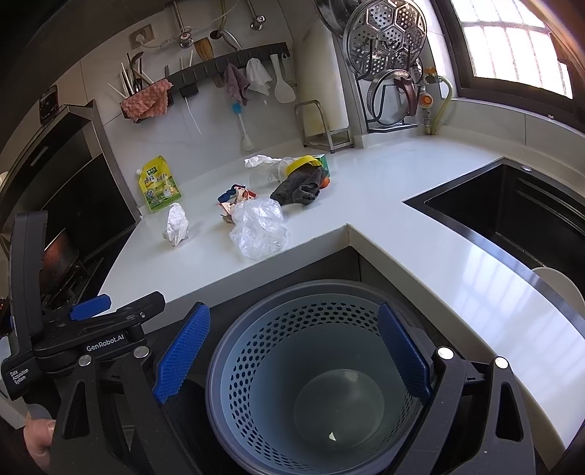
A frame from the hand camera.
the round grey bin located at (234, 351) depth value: 0.283 m.
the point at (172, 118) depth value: 0.592 m.
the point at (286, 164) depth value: 0.440 m.
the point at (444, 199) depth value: 0.298 m.
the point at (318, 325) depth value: 0.354 m.
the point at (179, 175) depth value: 0.699 m.
